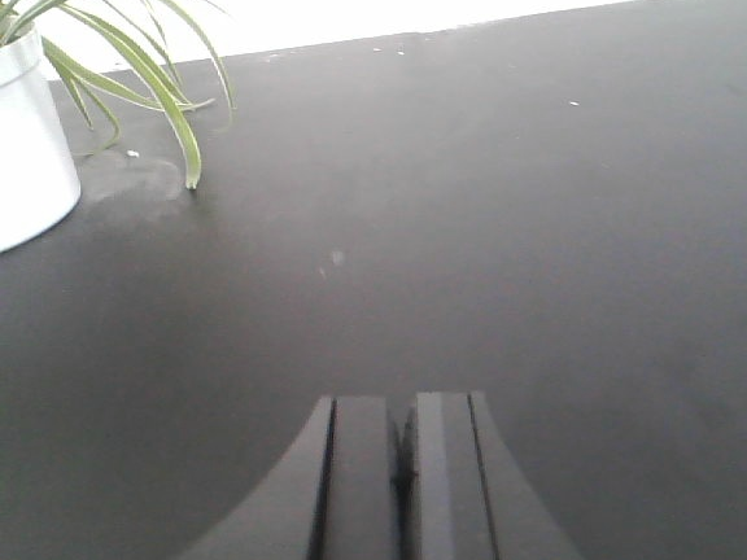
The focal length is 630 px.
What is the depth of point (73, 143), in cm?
61.5
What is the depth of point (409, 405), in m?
0.29
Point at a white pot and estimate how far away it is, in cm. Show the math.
Position in the image: (39, 175)
Edge pixels: (40, 43), (40, 232)
Size in the image = 232 - 43 = 189 px
Actual size ≈ 13.4 cm
Distance from the camera = focal length * actual size / size in the image = 630 * 13.4 / 189 = 44.7 cm
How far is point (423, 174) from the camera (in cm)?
47.7
